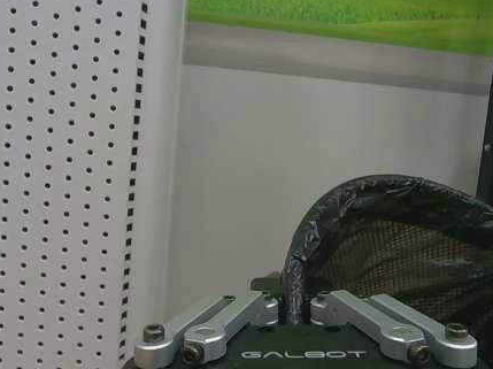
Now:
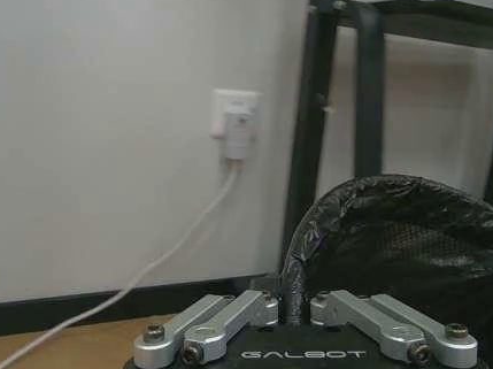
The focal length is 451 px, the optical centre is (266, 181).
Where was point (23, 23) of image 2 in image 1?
[270, 159]
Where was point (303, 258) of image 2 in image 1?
on the gripper
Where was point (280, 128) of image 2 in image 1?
hidden
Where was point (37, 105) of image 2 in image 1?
[272, 216]
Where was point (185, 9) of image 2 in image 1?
[381, 146]
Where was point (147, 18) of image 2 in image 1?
[353, 153]
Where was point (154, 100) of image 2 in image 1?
hidden
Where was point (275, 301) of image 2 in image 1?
on the gripper
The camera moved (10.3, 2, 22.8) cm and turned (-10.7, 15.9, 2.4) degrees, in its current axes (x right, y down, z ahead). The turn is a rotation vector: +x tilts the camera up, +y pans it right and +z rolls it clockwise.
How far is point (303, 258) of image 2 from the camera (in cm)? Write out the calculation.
In image 1: it moves with the camera, so can't triangulate
Depth by eye ≈ 18.9 cm
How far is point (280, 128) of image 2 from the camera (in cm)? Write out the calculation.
In image 1: hidden, so can't triangulate
Depth by eye ≈ 86.7 cm
